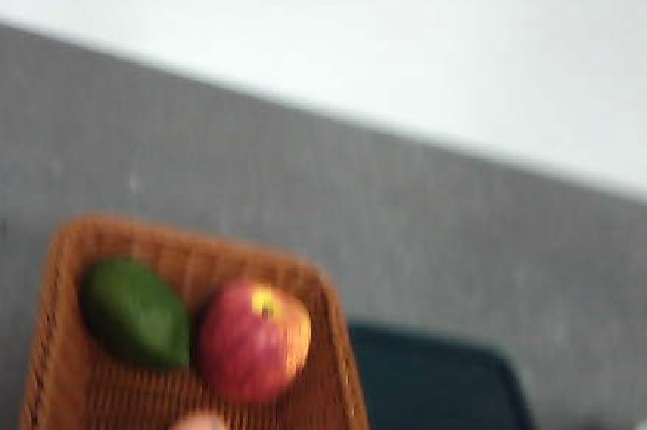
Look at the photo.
**Assess: is the red-yellow apple too wide for a finger spread of 10 cm? True or false?**
False

**Compared with 3 cm, is the green avocado-like fruit at 131,308 wider? True or false?**
True

**The basket at 96,418: which way does the red-yellow apple have to move to get there, right or left?**
Left

**Along the horizontal axis of the image, is the red-yellow apple left or right of the green avocado-like fruit at 131,308?**
Right

**To get to the basket at 96,418 in this view, which way must the small egg slide, left or right?**
Left

**In this photo, would you say the basket at 96,418 is down or up from the red-yellow apple?**
Down

